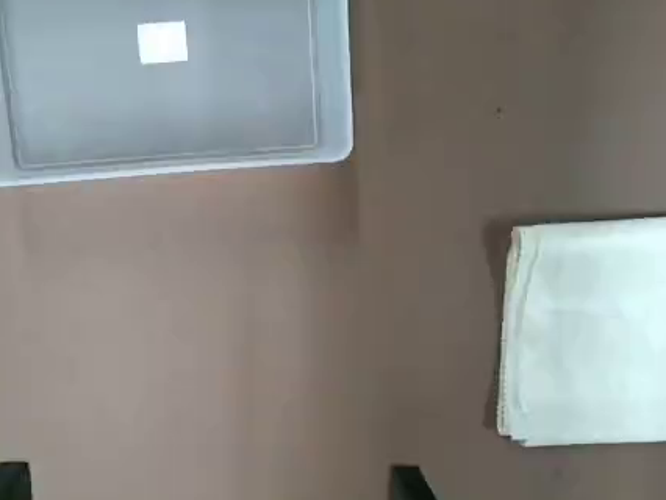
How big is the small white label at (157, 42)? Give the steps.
Real size ≈ 4.4 cm
Endpoints: (140, 44), (186, 40)
Size in pixels = √((186 − 140)² + (44 − 40)²) = 46 px
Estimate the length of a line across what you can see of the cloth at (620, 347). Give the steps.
Real size ≈ 23.6 cm
Endpoints: (620, 222), (620, 441)
Size in pixels = 441 − 222 = 219 px
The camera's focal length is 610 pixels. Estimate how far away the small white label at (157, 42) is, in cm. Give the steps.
Depth = focal length × real size ÷ size in pixels = 610 × 4.4 ÷ 46 = 58.3 cm
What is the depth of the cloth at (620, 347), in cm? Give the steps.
Depth = focal length × real size ÷ size in pixels = 610 × 23.6 ÷ 219 = 65.7 cm
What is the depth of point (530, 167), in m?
0.601
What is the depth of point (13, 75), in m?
0.575
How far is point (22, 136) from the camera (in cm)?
58.5
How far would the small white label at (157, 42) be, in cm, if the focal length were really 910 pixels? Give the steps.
Depth = focal length × real size ÷ size in pixels = 910 × 4.4 ÷ 46 = 87.0 cm
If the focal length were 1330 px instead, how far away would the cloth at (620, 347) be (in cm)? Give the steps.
Depth = focal length × real size ÷ size in pixels = 1330 × 23.6 ÷ 219 = 143.3 cm
